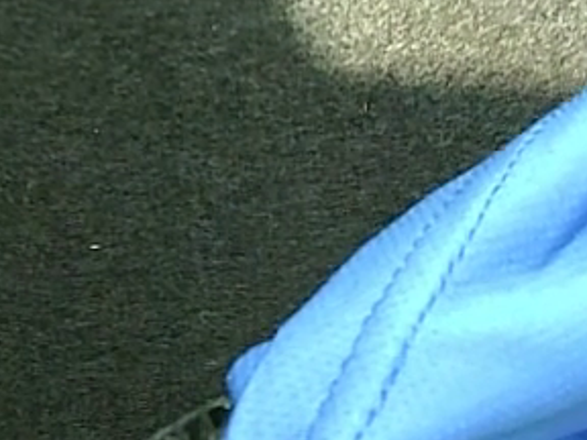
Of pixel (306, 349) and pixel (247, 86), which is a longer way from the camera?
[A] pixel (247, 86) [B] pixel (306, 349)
[A]
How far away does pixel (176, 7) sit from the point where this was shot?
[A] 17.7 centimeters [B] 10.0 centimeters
[A]
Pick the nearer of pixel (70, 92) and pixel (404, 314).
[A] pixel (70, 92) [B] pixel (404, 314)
[B]
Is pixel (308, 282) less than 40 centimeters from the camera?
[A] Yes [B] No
[A]
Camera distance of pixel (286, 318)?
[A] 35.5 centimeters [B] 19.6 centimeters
[B]
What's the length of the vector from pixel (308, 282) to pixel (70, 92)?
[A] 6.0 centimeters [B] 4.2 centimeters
[A]
